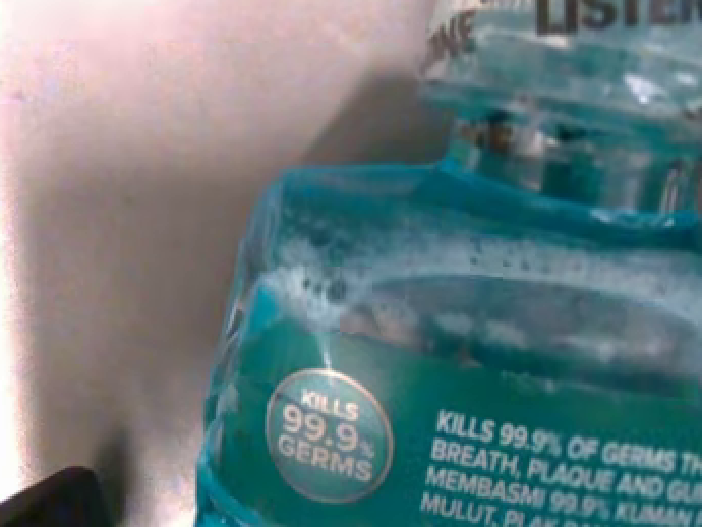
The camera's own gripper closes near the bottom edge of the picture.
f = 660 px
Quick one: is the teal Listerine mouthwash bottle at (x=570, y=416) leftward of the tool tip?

no

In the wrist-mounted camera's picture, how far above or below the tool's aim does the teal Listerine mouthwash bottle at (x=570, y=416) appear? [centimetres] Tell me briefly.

Approximately 3.6 centimeters up.

